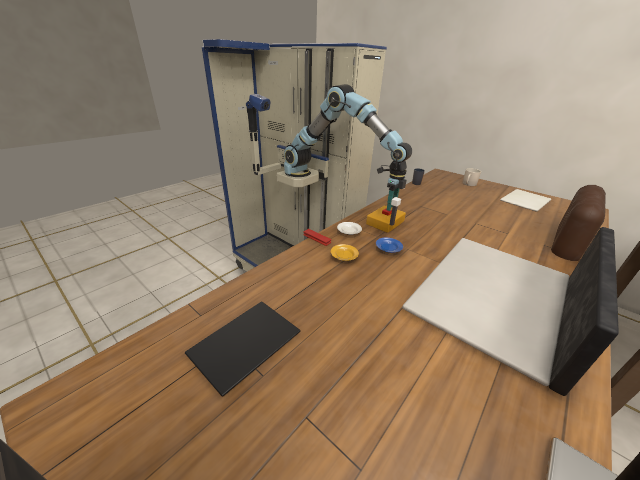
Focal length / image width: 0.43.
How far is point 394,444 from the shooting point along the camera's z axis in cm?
56.8

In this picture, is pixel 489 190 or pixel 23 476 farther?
pixel 489 190

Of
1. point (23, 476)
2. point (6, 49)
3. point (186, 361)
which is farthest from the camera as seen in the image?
point (6, 49)

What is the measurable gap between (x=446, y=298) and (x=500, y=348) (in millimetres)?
198

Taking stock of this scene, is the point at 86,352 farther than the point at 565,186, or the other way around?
the point at 565,186

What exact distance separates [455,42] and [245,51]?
58.10 inches

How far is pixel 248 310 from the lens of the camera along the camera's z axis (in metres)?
0.849

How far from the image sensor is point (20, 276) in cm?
206.6

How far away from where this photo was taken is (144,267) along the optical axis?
86.61 inches

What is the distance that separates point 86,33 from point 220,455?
709.4cm

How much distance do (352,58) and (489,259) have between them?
1.061 metres

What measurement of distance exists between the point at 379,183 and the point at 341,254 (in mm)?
1939

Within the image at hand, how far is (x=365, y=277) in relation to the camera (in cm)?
101.1

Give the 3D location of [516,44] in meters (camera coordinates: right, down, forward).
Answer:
(1.254, -1.248, 1.830)

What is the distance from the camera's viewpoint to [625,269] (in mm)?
1570

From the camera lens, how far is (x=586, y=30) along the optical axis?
161.8cm

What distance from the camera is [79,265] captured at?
7.201 ft

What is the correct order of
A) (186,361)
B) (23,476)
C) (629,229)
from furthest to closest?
(629,229)
(186,361)
(23,476)

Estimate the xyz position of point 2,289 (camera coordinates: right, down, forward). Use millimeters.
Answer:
(-2156, 336, 1947)

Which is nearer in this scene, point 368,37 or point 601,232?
point 601,232

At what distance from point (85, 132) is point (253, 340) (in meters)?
6.743

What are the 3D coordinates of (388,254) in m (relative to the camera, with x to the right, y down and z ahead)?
(0.272, 0.058, 1.139)

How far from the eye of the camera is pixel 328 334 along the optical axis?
0.793m
